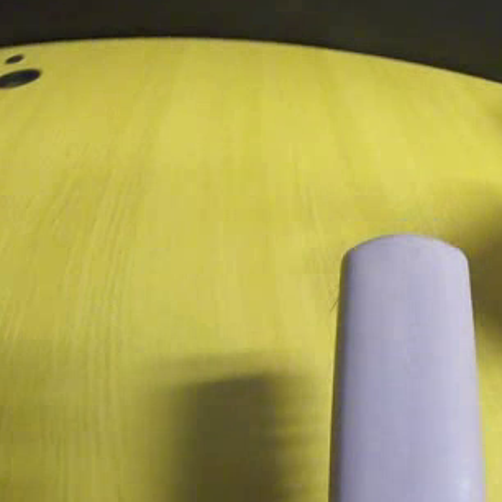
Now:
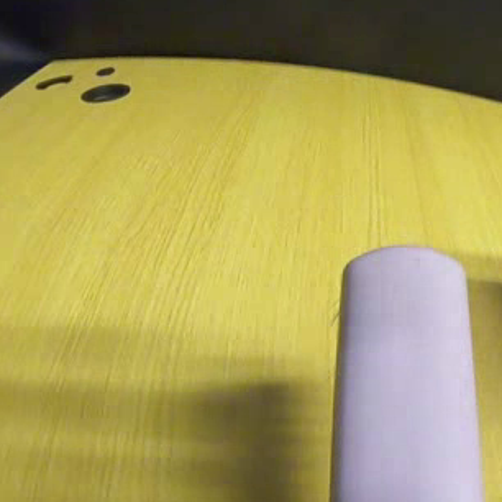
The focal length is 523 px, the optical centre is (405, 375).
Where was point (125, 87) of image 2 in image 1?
[35, 72]
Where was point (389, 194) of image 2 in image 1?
[311, 159]
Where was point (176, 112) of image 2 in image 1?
[89, 94]
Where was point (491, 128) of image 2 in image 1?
[403, 90]
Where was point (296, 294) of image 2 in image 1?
[231, 264]
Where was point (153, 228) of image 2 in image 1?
[77, 212]
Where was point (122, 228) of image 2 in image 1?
[46, 215]
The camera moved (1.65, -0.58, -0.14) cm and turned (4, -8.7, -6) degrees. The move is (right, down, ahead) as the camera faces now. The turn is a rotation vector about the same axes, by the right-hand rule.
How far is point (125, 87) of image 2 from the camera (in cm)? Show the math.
Same point in image 1: (35, 72)
Lens distortion: too large to triangulate
Depth by eye: about 43.1 cm
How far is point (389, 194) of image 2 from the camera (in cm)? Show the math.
Same point in image 1: (311, 159)
Lens distortion: too large to triangulate
Depth by eye: about 40.2 cm
